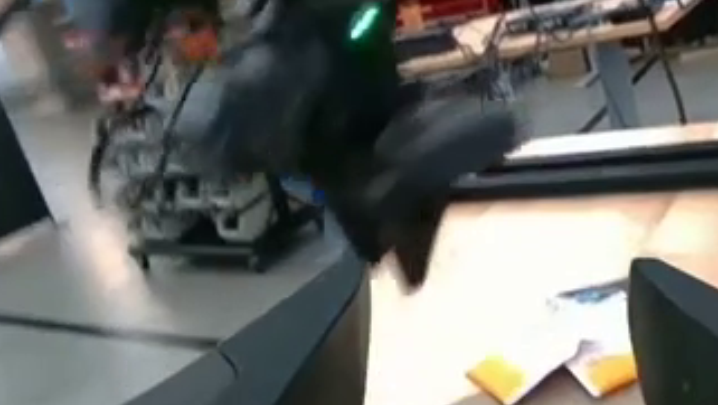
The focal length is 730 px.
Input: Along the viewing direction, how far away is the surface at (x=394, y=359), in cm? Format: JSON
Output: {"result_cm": 51.2}
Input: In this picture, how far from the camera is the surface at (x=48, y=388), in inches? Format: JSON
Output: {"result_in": 108.9}
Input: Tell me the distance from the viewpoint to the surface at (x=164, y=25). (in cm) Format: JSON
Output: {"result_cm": 29.1}
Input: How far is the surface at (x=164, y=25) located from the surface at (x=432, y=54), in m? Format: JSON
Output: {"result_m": 1.982}
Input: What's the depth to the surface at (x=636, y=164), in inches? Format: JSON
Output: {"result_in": 26.0}
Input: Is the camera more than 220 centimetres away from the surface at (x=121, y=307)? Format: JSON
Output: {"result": true}
